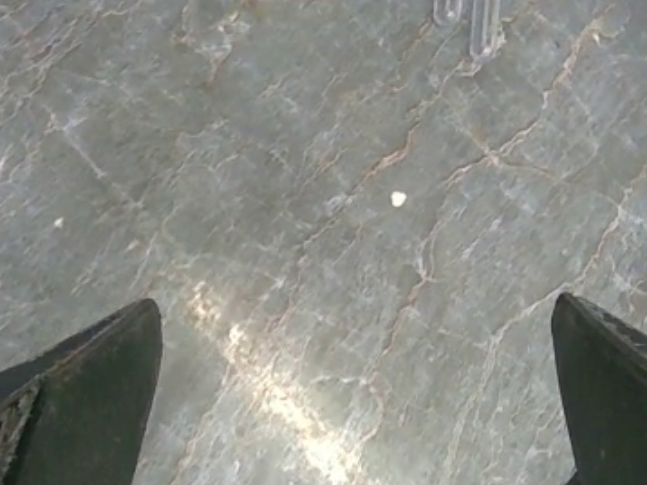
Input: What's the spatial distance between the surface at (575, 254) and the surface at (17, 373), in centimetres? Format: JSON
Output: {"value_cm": 28.8}
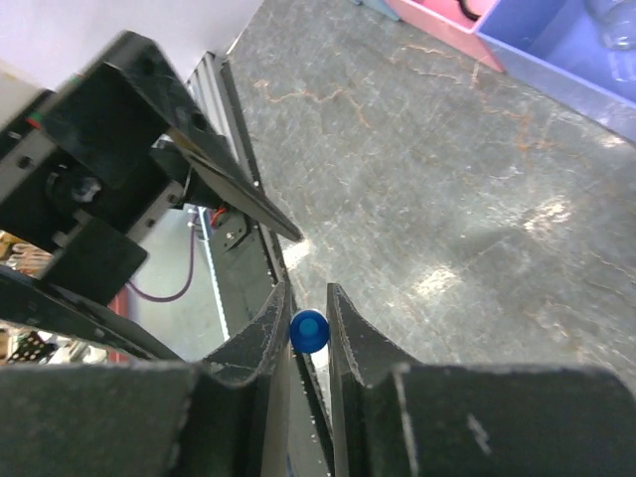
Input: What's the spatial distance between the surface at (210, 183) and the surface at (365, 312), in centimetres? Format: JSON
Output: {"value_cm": 23.9}
